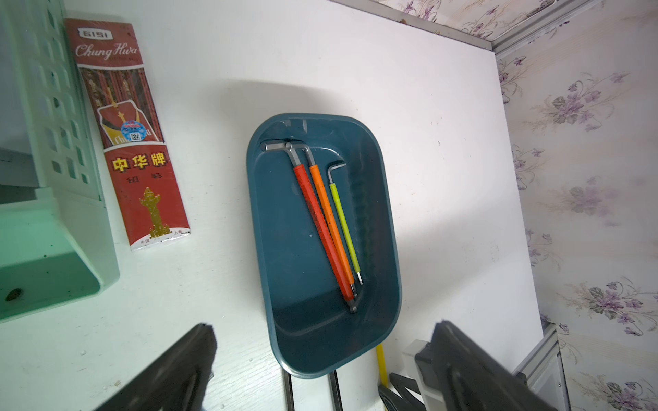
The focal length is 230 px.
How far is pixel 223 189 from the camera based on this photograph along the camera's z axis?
26.0 cm

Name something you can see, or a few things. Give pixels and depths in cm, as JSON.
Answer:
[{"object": "lime hex key", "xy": [344, 228], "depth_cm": 32.4}, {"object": "orange hex key", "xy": [329, 213], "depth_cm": 31.0}]

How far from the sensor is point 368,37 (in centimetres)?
39.0

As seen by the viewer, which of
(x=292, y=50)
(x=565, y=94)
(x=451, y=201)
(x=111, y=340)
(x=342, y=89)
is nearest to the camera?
(x=111, y=340)

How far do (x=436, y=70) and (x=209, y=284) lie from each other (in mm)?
535

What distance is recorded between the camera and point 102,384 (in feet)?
0.654

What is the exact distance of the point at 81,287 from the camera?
19.1 centimetres

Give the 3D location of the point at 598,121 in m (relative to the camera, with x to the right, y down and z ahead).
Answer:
(0.618, -0.173, 0.520)

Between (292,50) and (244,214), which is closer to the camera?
(244,214)

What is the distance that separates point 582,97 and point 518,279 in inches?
16.72

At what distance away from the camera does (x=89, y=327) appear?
198 mm

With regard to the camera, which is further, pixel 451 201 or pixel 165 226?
pixel 451 201

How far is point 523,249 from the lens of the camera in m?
0.587

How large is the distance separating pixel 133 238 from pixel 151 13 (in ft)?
0.717

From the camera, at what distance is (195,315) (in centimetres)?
23.6

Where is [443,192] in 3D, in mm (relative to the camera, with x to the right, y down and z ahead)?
(232, -18, 448)

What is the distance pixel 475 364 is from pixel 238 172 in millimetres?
259

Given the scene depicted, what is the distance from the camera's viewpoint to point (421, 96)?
441mm
